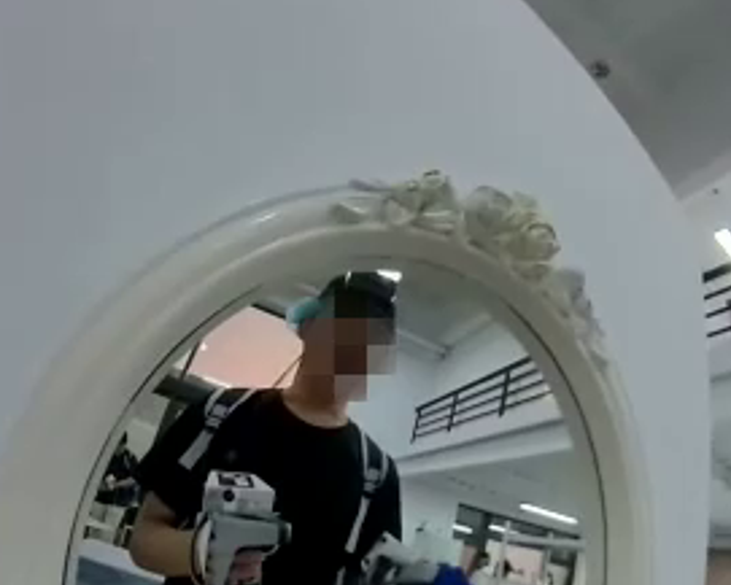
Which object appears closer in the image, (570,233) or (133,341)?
(133,341)

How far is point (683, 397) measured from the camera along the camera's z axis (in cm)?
47.9

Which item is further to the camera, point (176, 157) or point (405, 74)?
point (405, 74)

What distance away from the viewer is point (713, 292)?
2564mm

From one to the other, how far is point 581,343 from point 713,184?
448.3 cm

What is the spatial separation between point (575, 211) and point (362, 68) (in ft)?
1.039

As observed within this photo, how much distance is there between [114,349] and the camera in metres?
0.234

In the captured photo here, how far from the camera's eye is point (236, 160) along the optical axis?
1.062 feet

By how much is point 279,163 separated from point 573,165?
44.1 centimetres

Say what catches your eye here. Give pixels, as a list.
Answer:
- mirror (308, 491)

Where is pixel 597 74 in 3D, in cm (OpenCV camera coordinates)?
(212.2, -231.9, 363.2)

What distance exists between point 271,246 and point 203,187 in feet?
0.219

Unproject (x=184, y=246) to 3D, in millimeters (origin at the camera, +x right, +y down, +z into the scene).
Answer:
(-118, -33, 276)

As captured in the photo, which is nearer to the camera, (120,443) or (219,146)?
(120,443)

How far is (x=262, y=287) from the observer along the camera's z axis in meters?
0.310

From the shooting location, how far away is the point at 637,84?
3.452 meters

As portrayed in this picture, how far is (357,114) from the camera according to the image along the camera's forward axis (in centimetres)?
40.5

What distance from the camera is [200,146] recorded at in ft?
1.053
